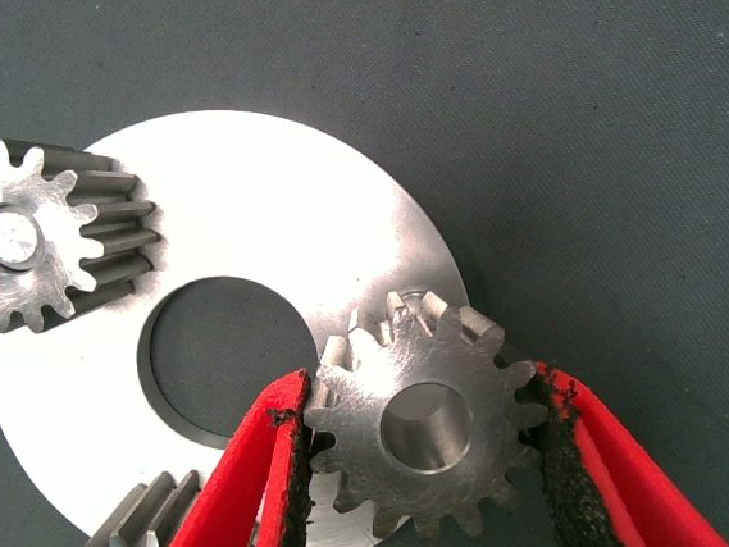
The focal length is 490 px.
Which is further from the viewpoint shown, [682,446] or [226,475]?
[682,446]

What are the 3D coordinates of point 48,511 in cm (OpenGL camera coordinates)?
(-9.6, -7.2, -15.4)

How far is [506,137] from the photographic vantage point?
0.435ft

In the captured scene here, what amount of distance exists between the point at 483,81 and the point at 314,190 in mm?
55

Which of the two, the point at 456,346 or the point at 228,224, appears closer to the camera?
the point at 456,346

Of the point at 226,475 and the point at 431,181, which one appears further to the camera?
the point at 431,181

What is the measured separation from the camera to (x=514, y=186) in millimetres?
134

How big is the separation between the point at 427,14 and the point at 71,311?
0.114 metres

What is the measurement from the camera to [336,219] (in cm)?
13.0

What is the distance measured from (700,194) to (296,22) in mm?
122

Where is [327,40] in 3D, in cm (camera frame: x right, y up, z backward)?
(-1.0, 6.3, -13.0)

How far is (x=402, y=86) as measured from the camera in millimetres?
131

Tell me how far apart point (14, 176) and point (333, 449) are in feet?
0.288

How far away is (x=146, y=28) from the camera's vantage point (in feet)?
0.429

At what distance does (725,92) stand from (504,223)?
0.233 ft

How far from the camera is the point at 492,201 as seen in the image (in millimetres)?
135

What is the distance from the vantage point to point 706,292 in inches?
5.47

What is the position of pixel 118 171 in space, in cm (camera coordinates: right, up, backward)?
(-6.5, 2.7, -13.0)

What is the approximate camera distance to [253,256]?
0.435 ft

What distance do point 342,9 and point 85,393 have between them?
12.8 centimetres

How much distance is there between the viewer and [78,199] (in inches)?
4.31
